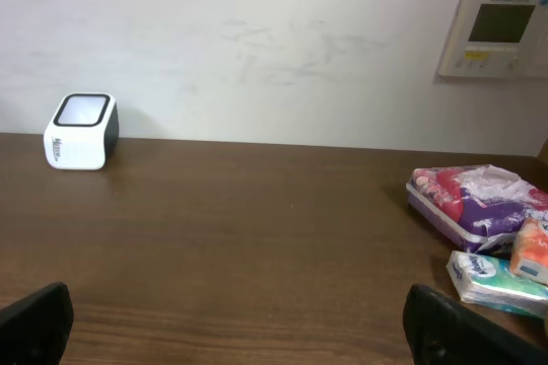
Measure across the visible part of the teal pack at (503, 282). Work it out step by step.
True size ~ 4.5 cm
Endpoints: (497, 310), (508, 263)
Size in the image = sqrt((508 - 497)**2 + (310 - 263)**2) = 48 px
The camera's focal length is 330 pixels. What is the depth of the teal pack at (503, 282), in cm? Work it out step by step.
Distance from the camera = focal length * true size / size in the image = 330 * 4.5 / 48 = 30.9 cm
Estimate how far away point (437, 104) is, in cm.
57.9
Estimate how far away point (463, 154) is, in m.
0.62
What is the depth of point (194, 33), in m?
0.54
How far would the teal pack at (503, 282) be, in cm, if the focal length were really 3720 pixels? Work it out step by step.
Distance from the camera = focal length * true size / size in the image = 3720 * 4.5 / 48 = 348.8 cm
